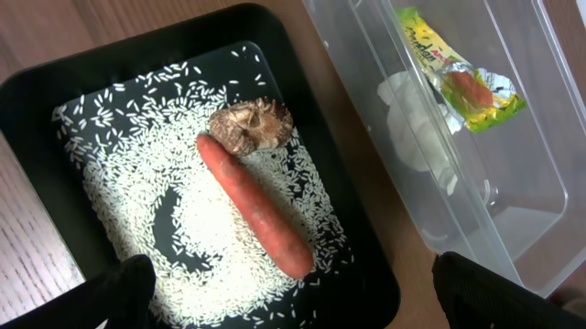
<question>If I wanted my jaws lined up with the carrot seen at column 255, row 207, how far would I slide sideways (cm)? Return JSON. Positive means right.</question>
<answer>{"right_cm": -2.9}</answer>
<question>From the wrist cam's point of view, where is the black tray seen at column 37, row 136 relative to the gripper's aim, horizontally and vertically (cm)? Return JSON. Use signs: + is right and up.</question>
<answer>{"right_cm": -16.9, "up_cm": 0.4}</answer>
<question>Is the snack wrapper seen at column 457, row 78 left or right of the gripper, and by how much (cm)? Return JSON. Count right as positive.</question>
<answer>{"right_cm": 13.3}</answer>
<question>Estimate the left/right move needed to align the gripper with the crumpled paper seen at column 412, row 128. Report lengths in cm. Return JSON. Count right as positive.</question>
<answer>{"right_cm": 8.4}</answer>
<question>Determine if the end effector, advanced 8.1 cm along its pointing direction, would still be short of the snack wrapper seen at column 457, row 78. Return JSON.</question>
<answer>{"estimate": true}</answer>
<question>If I want the jaws centered on the snack wrapper seen at column 457, row 78 vertically in the wrist view, how far up or down do I go (cm)? Return JSON. Count up as positive.</question>
<answer>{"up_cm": 3.0}</answer>
